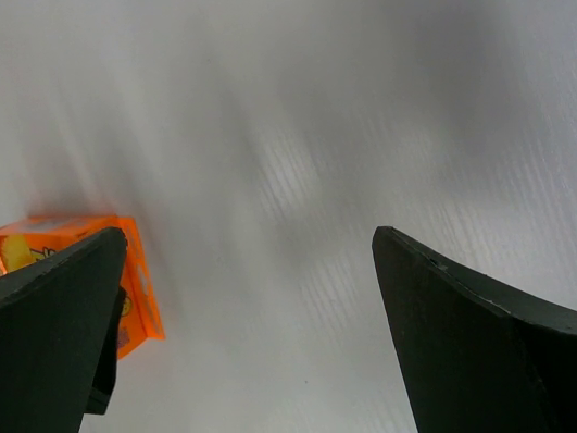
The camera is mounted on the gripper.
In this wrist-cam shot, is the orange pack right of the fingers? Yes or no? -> no
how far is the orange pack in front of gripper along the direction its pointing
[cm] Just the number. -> 9.0
